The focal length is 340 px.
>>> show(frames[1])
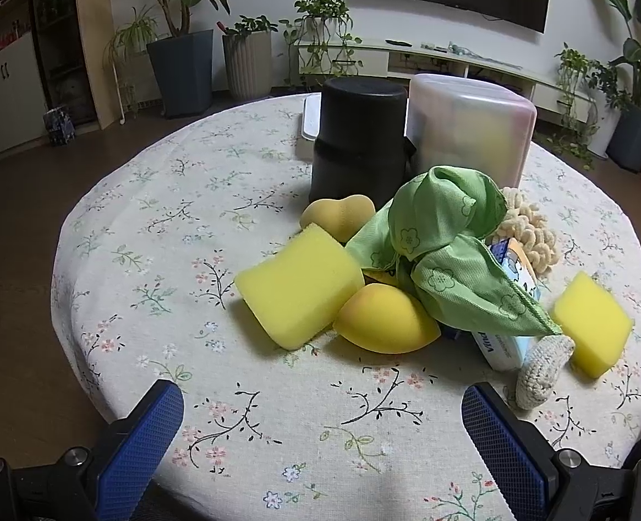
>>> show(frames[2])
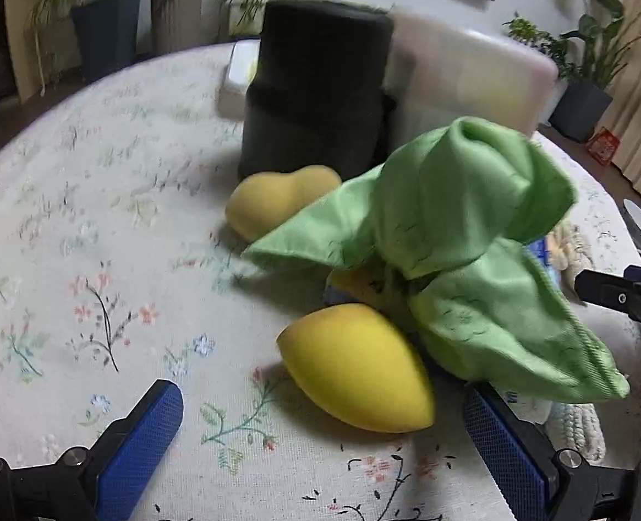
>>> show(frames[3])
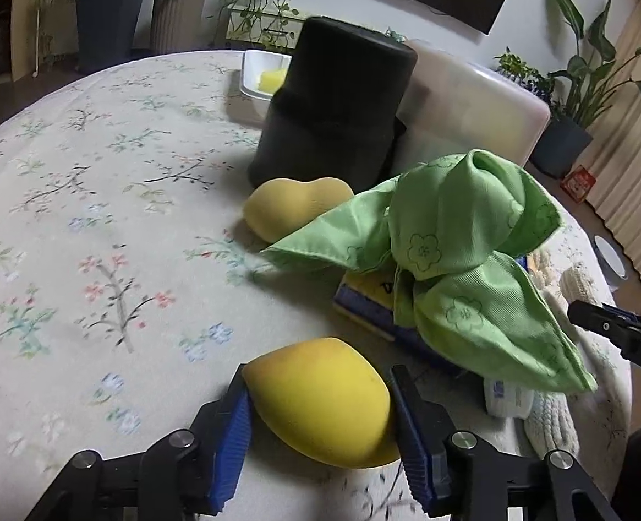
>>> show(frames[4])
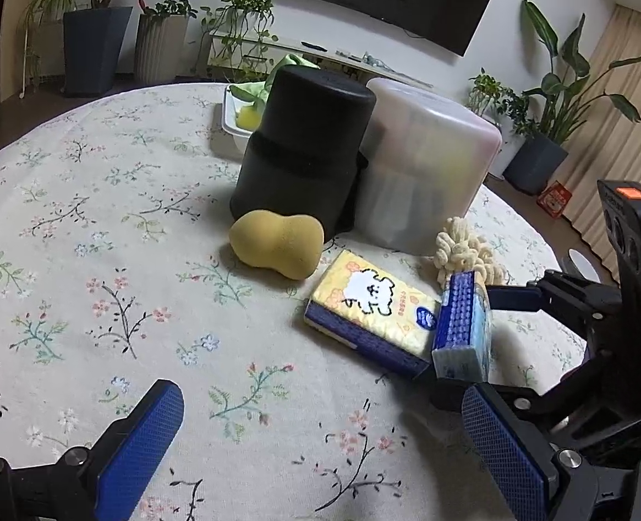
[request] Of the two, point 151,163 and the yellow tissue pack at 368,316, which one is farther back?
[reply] point 151,163
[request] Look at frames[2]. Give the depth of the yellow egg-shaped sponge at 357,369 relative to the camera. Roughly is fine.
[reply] approx. 10 cm
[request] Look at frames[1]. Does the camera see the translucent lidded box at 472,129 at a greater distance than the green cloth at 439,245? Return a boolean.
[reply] true
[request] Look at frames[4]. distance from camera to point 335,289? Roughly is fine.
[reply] approx. 18 cm
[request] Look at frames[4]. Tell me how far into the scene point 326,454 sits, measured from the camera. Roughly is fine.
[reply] approx. 14 cm
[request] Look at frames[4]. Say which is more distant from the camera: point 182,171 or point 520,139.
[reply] point 520,139
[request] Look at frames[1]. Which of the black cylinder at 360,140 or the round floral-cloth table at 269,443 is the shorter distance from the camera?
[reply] the round floral-cloth table
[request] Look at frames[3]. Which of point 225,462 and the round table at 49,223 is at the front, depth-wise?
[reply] point 225,462
